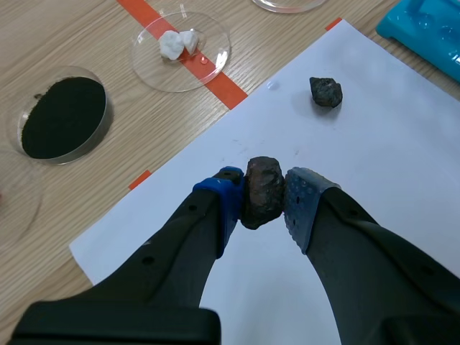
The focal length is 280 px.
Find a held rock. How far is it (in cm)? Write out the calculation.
Position in the image: (259, 189)
Edges: (261, 225), (268, 156)
Apparent span = √((268 − 261)² + (225 − 156)²) = 69 px
True span ≈ 3.1 cm
Depth = focal length × true span ÷ apparent span = 280 × 3.1 ÷ 69 = 12.6 cm
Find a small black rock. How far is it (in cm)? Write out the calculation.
Position in the image: (325, 93)
Edges: (311, 93), (342, 93)
Apparent span = 342 − 311 = 31 px
True span ≈ 2.5 cm
Depth = focal length × true span ÷ apparent span = 280 × 2.5 ÷ 31 = 22.6 cm
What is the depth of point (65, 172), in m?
0.227
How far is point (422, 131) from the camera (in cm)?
21.5
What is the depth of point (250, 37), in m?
0.255
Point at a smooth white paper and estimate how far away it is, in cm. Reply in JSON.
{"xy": [381, 172], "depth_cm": 20.7}
